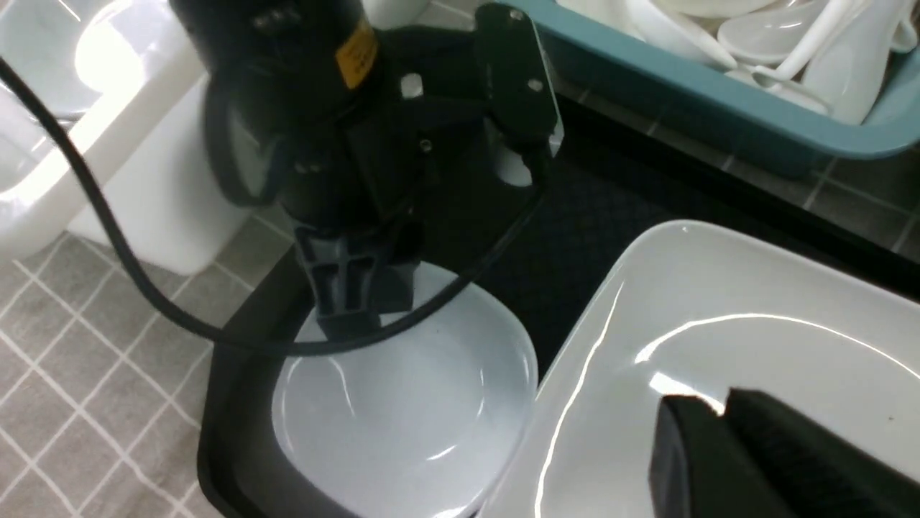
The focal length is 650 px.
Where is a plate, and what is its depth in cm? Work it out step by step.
Location: (400, 414)
Opposite edges: (298, 469), (536, 373)
Span in the image = √((536 - 298)² + (469 - 373)²) = 257 px
Actual span ≈ 13.9 cm
Depth = focal length × actual span / span in the image = 650 × 13.9 / 257 = 35.2 cm
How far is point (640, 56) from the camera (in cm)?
30.9
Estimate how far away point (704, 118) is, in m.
0.346
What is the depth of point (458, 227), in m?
0.388
